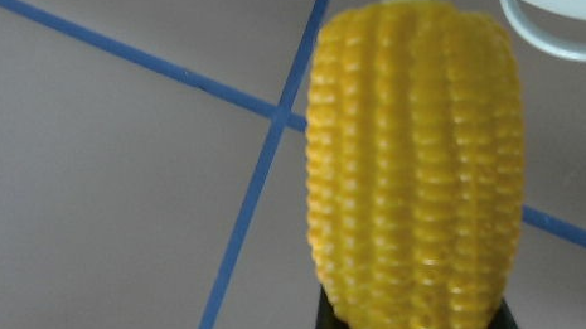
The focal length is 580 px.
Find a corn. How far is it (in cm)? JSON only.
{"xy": [415, 117], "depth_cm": 13.0}
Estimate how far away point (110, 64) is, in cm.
39.9
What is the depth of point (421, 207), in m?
0.13
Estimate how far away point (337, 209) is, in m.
0.14
